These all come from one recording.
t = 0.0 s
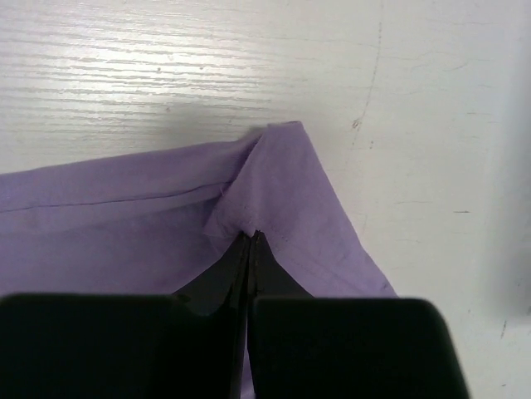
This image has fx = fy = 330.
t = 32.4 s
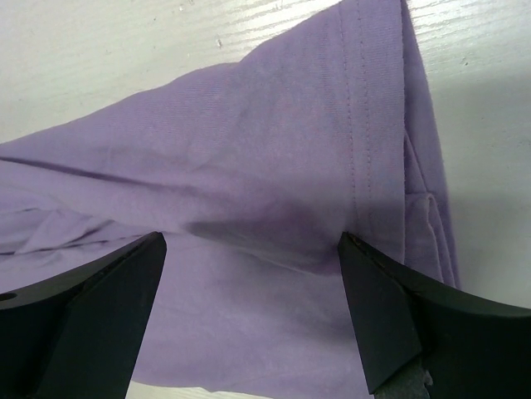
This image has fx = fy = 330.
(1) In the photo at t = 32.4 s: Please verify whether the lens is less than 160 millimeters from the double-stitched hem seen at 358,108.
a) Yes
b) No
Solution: a) Yes
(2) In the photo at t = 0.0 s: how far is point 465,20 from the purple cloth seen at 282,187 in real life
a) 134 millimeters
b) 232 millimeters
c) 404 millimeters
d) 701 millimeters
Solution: a) 134 millimeters
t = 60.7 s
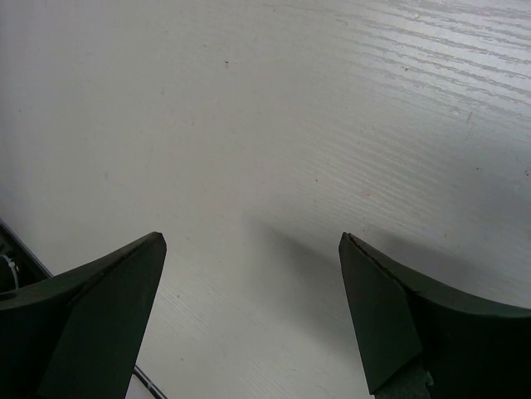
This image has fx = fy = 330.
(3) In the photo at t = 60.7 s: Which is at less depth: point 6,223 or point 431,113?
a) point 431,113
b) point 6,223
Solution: a) point 431,113
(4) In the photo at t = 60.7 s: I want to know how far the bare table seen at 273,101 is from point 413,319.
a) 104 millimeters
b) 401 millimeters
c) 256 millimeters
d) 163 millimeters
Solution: d) 163 millimeters
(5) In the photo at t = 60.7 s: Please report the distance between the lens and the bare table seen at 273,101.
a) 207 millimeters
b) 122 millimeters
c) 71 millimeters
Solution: a) 207 millimeters
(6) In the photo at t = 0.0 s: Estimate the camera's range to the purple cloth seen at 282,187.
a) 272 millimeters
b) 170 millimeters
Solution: b) 170 millimeters
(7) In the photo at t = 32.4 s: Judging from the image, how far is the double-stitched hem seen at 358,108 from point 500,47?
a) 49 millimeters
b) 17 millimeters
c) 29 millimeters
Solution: a) 49 millimeters
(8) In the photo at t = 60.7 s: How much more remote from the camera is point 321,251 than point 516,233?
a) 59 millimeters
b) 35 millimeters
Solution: a) 59 millimeters
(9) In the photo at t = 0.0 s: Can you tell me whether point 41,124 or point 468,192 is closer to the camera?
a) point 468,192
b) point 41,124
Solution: b) point 41,124
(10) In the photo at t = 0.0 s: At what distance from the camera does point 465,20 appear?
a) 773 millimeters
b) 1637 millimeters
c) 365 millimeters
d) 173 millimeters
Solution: d) 173 millimeters
